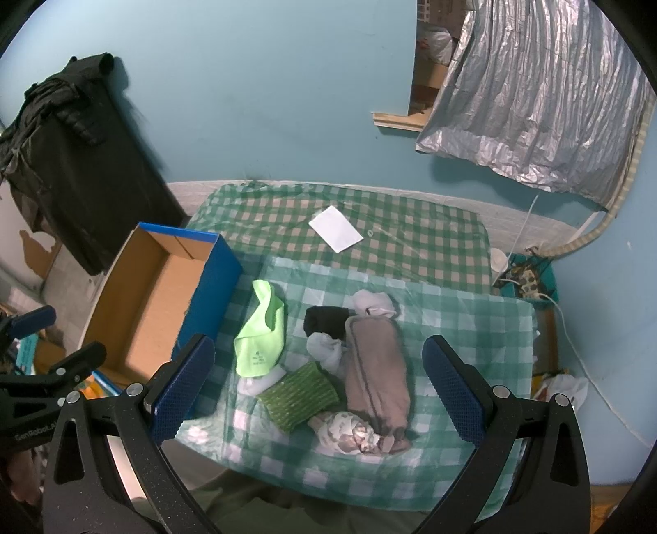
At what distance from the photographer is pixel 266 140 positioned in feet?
2.68

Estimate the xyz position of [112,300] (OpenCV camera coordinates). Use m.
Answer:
(-0.403, 0.067, 0.372)

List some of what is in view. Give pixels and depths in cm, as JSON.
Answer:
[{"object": "green checked cloth", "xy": [451, 321], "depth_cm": 38.6}, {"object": "white card", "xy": [336, 229], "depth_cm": 89.4}, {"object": "white sock ball", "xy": [325, 349], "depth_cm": 33.3}, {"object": "black sock roll", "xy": [325, 321], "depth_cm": 36.7}, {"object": "empty blue-sided cardboard box", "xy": [156, 295], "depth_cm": 45.8}, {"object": "lime green cloth", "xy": [260, 338], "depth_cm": 39.9}]

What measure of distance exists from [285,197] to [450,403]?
3.255 feet

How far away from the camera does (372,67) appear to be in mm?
521

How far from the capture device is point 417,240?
2.830 feet

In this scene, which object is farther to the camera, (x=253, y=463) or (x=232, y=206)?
(x=232, y=206)

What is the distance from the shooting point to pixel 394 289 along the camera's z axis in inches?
16.79

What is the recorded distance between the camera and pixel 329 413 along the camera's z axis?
31.6 cm

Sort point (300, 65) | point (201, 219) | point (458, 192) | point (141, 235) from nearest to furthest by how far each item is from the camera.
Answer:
1. point (141, 235)
2. point (300, 65)
3. point (458, 192)
4. point (201, 219)

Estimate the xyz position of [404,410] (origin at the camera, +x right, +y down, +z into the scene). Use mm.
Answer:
(117, 196, 289)

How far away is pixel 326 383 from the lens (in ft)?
1.13

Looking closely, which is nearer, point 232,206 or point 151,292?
point 151,292

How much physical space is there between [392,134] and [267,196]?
1.820 feet

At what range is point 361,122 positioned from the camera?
69.4cm

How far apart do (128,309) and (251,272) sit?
0.29m

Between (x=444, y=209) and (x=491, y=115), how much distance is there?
0.44 m

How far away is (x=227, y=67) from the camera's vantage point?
0.56 m
